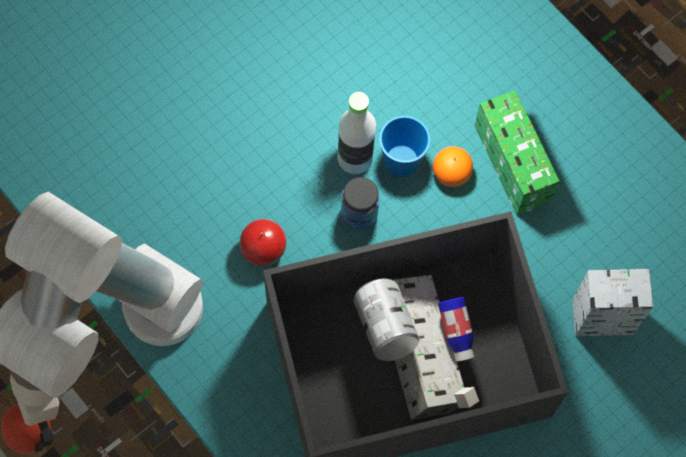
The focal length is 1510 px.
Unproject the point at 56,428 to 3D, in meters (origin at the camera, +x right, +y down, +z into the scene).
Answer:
(-0.635, 0.442, 3.334)

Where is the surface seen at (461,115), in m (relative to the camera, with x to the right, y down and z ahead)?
(0.206, -0.196, 2.605)

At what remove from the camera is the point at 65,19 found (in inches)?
104.51

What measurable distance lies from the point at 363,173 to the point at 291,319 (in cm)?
28.6

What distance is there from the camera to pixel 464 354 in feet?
7.765

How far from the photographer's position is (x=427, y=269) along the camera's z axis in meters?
2.504

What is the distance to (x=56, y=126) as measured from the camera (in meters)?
2.585

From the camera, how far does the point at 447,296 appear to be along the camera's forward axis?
2.489 meters

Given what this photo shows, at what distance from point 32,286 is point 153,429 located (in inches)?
59.82

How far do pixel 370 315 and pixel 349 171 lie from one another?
0.328 meters

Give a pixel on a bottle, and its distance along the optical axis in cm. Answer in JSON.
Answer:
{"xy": [356, 136], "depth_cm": 242.3}

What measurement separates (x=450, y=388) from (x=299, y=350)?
10.32 inches

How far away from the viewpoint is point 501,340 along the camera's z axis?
8.086 ft

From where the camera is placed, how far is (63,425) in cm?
333.7

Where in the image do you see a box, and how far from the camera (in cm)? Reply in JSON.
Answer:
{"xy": [431, 355], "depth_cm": 237.5}

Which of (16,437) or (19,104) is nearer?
(16,437)

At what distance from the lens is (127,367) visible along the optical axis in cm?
338.4

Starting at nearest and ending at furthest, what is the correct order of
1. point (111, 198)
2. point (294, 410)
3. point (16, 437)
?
point (16, 437), point (294, 410), point (111, 198)
